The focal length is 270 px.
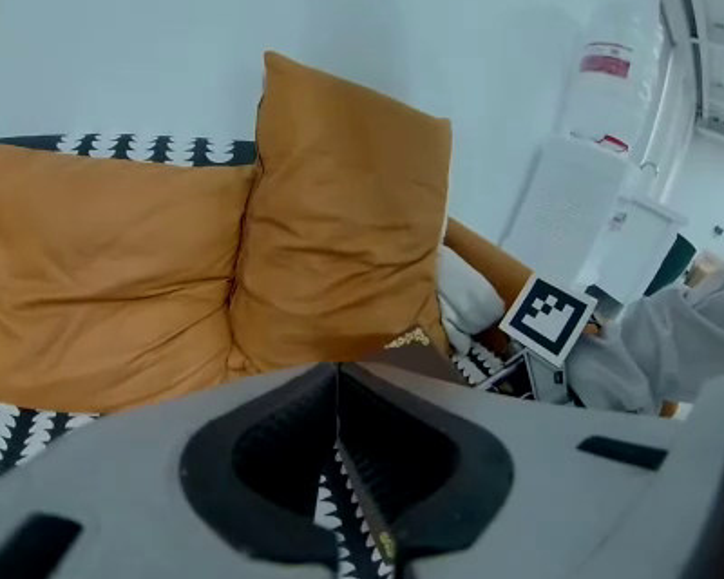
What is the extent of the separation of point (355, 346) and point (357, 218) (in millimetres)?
184

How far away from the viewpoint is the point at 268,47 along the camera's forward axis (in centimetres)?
33.9

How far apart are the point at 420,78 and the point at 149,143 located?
0.570m

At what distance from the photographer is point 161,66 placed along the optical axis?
28.2cm

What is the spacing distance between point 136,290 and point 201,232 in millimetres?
114

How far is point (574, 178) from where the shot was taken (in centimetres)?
69.0

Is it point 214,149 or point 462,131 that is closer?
point 214,149

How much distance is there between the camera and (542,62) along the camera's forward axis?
22.98 inches

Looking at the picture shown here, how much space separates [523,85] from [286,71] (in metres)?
0.723

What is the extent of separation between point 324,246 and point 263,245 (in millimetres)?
88

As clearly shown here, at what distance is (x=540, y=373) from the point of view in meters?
0.225

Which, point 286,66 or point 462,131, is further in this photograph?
point 462,131

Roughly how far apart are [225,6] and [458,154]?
64.2 centimetres

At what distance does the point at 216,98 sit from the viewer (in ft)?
1.173

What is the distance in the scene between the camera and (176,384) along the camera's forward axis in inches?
11.75

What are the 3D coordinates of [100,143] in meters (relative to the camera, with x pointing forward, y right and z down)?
(0.279, -0.418, -0.213)

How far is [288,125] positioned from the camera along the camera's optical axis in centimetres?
33.4

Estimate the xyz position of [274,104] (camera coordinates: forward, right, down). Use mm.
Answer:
(335, -130, -277)

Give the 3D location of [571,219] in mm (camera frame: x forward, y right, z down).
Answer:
(734, 656, -186)

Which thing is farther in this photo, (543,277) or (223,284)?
(223,284)

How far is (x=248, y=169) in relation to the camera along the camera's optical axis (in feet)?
1.218
